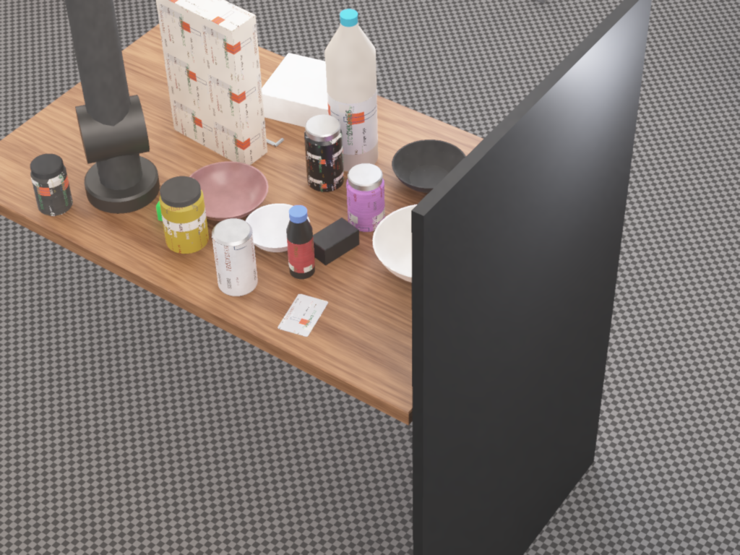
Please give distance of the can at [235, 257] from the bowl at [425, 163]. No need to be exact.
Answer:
about 0.5 m
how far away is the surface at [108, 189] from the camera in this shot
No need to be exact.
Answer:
about 2.7 m
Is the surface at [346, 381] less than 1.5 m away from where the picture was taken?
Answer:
nope
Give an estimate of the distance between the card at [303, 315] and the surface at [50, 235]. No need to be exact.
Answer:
about 0.5 m
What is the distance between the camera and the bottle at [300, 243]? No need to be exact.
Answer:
about 2.5 m
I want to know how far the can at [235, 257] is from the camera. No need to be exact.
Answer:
about 2.5 m
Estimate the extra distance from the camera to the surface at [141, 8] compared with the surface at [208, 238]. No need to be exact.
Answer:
about 1.8 m
